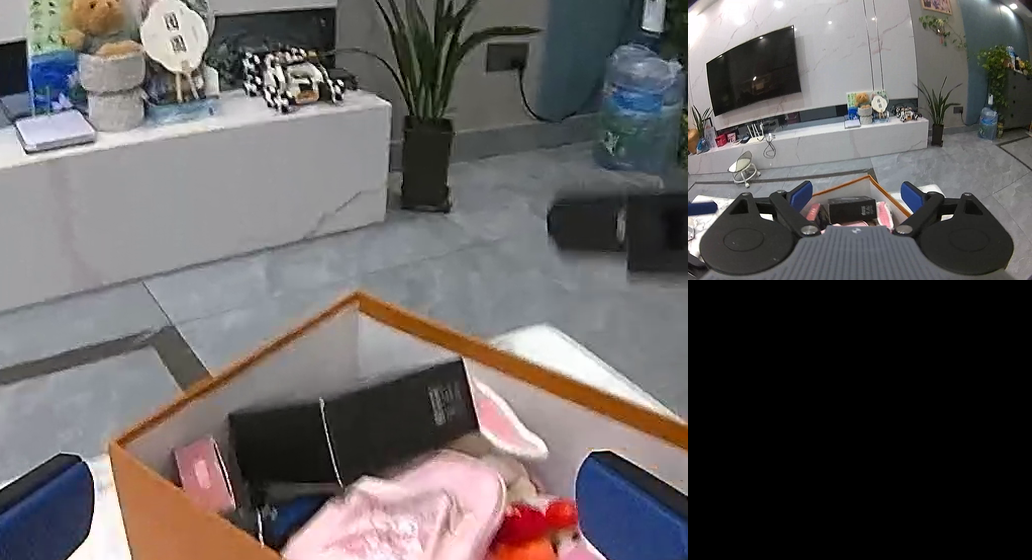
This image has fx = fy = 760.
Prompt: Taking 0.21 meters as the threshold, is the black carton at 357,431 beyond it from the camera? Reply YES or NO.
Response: YES

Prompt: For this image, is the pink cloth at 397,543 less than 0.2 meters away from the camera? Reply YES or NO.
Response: NO

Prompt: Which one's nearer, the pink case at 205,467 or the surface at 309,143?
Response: The pink case at 205,467

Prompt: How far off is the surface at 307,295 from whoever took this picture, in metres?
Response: 1.55 meters

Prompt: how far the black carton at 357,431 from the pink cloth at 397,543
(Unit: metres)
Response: 0.06 meters

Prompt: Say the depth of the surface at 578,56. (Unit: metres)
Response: 2.38 meters

